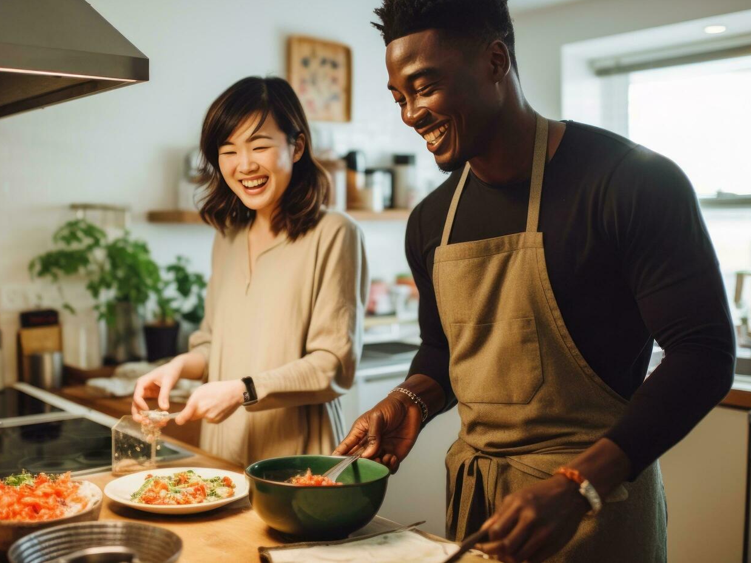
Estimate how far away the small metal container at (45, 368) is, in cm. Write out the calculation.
Edge pixels: (45, 351), (46, 390)
Physical span ≈ 14.0 cm
Span in pixels = √((46 - 45)² + (390 - 351)²) = 39 px
Focal length ≈ 800 px
Distance from the camera = focal length · physical span / span in pixels = 800 · 14.0 / 39 = 287.2 cm
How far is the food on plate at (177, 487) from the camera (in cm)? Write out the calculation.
Edge pixels: (132, 494), (235, 488)
Physical span ≈ 18.1 cm
Span in pixels = √((235 - 132)² + (494 - 488)²) = 103 px
Distance from the camera = focal length · physical span / span in pixels = 800 · 18.1 / 103 = 140.6 cm
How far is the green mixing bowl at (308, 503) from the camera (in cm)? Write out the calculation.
Edge pixels: (244, 472), (390, 473)
Physical span ≈ 21.6 cm
Span in pixels = √((390 - 244)² + (473 - 472)²) = 146 px
Distance from the camera = focal length · physical span / span in pixels = 800 · 21.6 / 146 = 118.4 cm
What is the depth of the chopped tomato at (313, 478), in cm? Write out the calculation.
Edge pixels: (289, 479), (338, 482)
Physical span ≈ 7.8 cm
Span in pixels = √((338 - 289)² + (482 - 479)²) = 49 px
Distance from the camera = focal length · physical span / span in pixels = 800 · 7.8 / 49 = 127.3 cm
